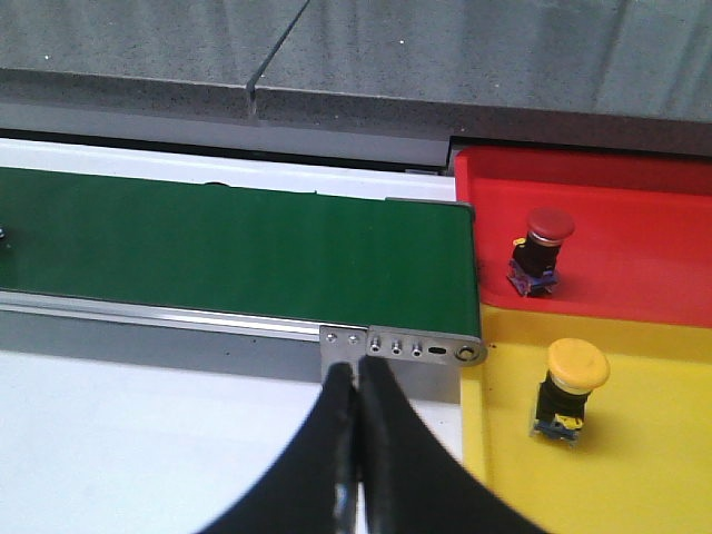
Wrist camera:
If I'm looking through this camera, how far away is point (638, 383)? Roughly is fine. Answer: Seen from the camera, point (638, 383) lies at a depth of 420 mm.
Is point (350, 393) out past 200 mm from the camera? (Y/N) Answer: N
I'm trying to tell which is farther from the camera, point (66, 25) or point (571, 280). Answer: Of point (66, 25) and point (571, 280), the more remote from the camera is point (66, 25).
